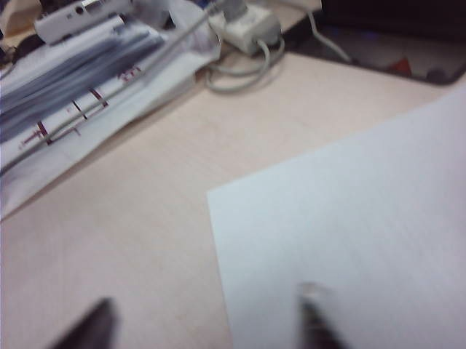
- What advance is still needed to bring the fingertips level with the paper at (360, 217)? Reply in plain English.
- Something like 13.2cm.
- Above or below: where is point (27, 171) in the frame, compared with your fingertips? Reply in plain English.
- In the frame, point (27, 171) is above the fingertips.
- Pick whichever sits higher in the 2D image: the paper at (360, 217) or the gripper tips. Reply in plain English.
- In the 2D image, the paper at (360, 217) appears higher than the gripper tips.
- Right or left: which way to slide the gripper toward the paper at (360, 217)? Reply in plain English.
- That's right.
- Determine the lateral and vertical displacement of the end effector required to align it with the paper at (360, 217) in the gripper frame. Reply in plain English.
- Go 9.7cm to the right and 7.4cm down.
